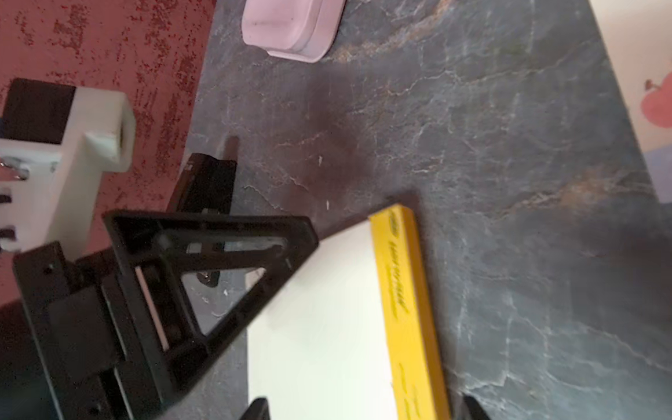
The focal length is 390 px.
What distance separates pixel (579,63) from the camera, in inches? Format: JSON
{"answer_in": 5.6}
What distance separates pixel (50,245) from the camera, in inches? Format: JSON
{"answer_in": 5.5}
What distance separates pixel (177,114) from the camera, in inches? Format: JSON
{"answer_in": 19.1}
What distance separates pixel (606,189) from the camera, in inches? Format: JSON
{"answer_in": 5.2}
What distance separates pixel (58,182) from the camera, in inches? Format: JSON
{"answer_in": 6.8}
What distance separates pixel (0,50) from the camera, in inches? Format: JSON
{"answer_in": 14.7}
